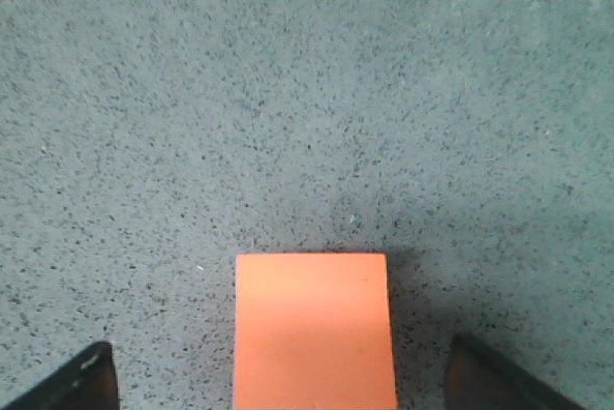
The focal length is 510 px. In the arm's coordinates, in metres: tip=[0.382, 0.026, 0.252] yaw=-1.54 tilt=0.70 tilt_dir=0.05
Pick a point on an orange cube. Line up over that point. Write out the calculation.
Orange cube: pixel (314, 331)
Where the gripper would land: (297, 393)
Error right in the image: about 0.008 m
Error up in the image: about 0.023 m
Image right, in the arm's axes = (cos(yaw), sin(yaw)) = (cos(-1.54), sin(-1.54)) = (0.031, -1.000)
Image up, in the arm's axes = (-sin(yaw), cos(yaw)) = (1.000, 0.031)
Move = error right * image right + error up * image up = 0.008 * (0.031, -1.000) + 0.023 * (1.000, 0.031) = (0.023, -0.007) m
New position = tip + move = (0.382, 0.026) + (0.023, -0.007) = (0.405, 0.019) m
Distance to move = sqrt(0.023^2 + (-0.007)^2) = 0.024 m
Already lined up (within 0.02 m)? 0.024 >= 0.02, so no
